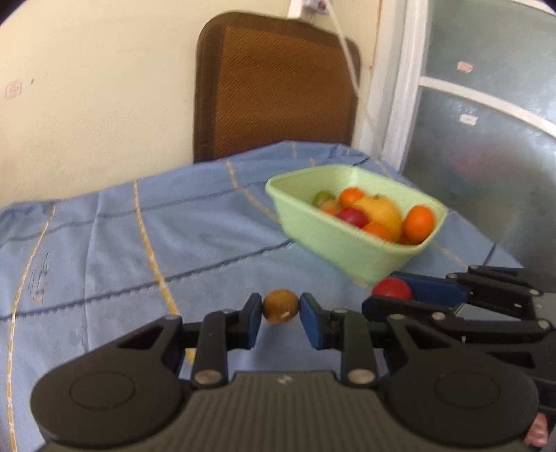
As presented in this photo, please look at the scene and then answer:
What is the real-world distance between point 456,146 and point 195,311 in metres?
0.57

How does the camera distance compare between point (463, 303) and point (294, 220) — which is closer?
point (463, 303)

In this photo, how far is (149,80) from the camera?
1.009 ft

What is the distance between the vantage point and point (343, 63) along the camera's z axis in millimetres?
454

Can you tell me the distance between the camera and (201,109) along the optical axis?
36.7 cm

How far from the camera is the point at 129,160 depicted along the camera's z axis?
14.13 inches

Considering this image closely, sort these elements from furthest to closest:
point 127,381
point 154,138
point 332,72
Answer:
1. point 332,72
2. point 154,138
3. point 127,381

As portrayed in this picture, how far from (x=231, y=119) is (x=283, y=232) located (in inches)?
9.80

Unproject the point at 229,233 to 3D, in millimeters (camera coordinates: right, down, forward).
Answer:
(-59, -6, 273)

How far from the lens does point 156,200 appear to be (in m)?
0.34

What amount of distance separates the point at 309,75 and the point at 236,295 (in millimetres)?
443

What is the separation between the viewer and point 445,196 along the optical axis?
504 mm

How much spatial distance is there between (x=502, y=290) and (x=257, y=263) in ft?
0.66

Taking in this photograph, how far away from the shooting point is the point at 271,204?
0.34m

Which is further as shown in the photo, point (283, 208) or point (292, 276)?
point (283, 208)

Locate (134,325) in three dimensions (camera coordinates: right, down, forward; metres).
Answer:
(-0.109, 0.062, 0.158)

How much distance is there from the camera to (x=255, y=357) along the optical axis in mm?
153

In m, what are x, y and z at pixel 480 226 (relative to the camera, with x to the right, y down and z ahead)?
(0.426, -0.029, 0.445)

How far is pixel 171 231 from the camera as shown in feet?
0.87

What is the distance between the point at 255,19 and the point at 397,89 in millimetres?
382

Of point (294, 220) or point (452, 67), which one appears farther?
point (452, 67)

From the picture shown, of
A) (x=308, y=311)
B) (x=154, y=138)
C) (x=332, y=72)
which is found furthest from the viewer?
(x=332, y=72)

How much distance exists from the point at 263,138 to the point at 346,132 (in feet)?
0.76
